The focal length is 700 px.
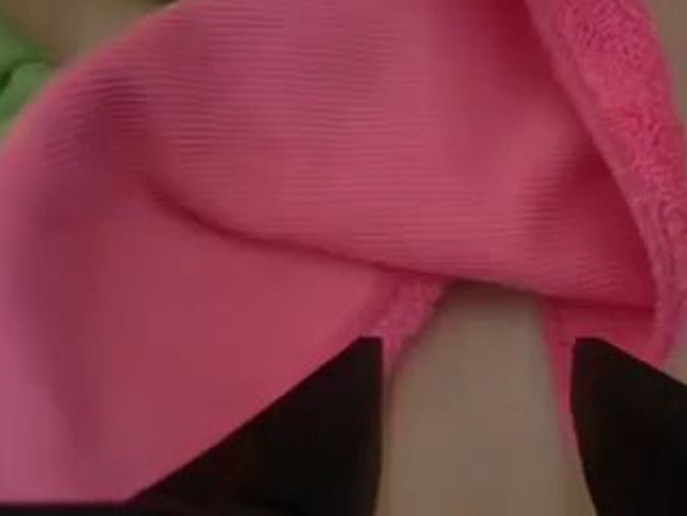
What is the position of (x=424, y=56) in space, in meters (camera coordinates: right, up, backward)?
(0.021, 0.052, -0.179)

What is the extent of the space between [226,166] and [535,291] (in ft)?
0.30

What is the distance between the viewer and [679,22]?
0.21m

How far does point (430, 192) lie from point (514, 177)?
0.069 ft

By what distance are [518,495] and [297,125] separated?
0.11 m

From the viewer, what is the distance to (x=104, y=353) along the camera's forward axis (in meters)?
0.17

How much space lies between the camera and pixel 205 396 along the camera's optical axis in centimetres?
17.5

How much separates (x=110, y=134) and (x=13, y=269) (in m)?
0.04

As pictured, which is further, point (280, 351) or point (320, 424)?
point (280, 351)

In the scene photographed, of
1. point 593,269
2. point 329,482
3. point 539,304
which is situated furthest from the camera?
point 539,304

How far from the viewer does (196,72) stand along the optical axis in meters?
0.17

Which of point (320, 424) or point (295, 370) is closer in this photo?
point (320, 424)

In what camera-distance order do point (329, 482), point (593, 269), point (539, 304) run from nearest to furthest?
1. point (329, 482)
2. point (593, 269)
3. point (539, 304)

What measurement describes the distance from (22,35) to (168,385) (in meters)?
0.15

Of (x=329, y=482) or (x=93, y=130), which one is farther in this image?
(x=93, y=130)

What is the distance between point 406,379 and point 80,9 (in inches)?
7.50

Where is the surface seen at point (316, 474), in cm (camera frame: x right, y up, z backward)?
(-0.2, -2.1, -6.8)

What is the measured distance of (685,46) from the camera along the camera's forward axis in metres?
0.20

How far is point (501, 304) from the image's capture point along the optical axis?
195mm

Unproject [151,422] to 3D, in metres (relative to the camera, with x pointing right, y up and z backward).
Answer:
(-0.044, -0.038, -0.169)

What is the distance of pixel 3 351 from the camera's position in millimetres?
163

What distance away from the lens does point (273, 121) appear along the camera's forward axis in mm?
177

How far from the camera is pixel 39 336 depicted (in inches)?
6.50
